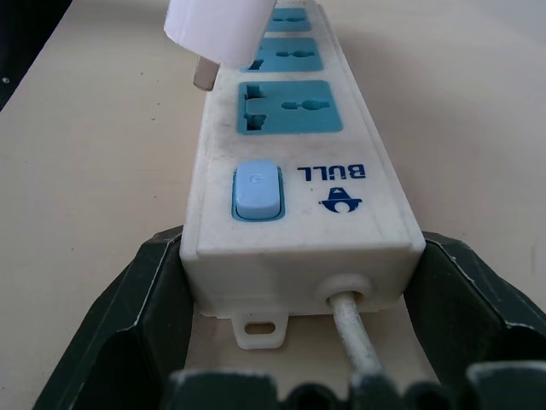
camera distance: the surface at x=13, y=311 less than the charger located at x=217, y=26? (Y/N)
N
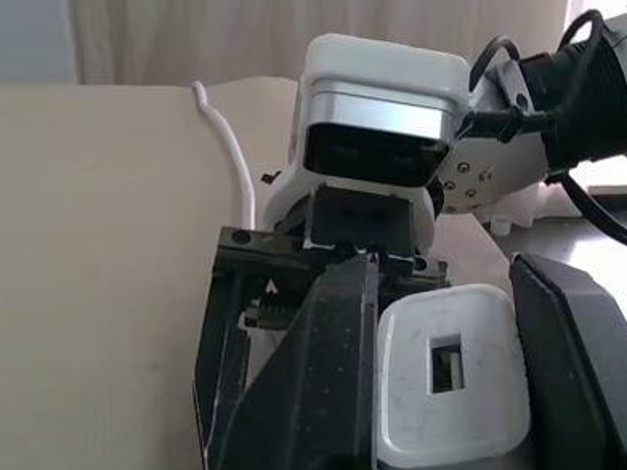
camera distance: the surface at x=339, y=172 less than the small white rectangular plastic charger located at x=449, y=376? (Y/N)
N
